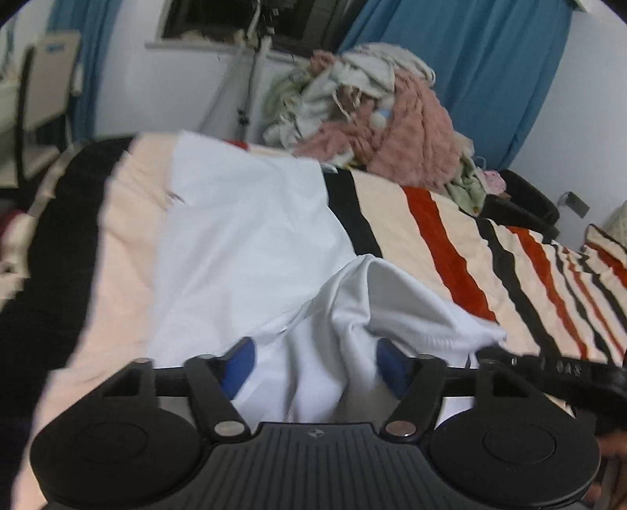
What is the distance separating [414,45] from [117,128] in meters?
1.714

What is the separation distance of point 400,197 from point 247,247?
33.6 cm

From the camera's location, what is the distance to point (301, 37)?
1.241 metres

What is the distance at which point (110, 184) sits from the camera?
0.253 metres

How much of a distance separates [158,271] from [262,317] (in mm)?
96

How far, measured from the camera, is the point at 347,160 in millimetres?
1088

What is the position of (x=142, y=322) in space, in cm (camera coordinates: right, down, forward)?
(-12.8, 3.7, 18.5)

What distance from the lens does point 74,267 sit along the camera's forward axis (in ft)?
0.616

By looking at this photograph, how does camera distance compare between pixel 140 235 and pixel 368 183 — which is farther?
pixel 368 183

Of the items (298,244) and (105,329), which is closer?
(105,329)

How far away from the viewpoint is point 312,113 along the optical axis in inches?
40.40

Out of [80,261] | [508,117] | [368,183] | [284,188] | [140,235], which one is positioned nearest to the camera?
[80,261]

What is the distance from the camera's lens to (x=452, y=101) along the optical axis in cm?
139.1

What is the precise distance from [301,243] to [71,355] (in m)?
0.257

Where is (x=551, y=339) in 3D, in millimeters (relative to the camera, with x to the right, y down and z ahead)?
(426, 121, 393)

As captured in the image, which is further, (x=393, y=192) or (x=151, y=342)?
(x=393, y=192)

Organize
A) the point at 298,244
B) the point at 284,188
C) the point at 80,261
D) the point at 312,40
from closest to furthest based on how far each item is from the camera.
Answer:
the point at 80,261, the point at 298,244, the point at 284,188, the point at 312,40

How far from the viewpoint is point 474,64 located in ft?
3.953

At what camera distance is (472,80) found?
1296 mm

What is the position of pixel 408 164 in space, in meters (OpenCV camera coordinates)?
(0.332, -0.388, 0.974)

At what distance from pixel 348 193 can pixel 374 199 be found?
48 millimetres

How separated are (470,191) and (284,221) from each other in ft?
3.988

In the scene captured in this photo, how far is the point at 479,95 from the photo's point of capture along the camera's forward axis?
1.361m
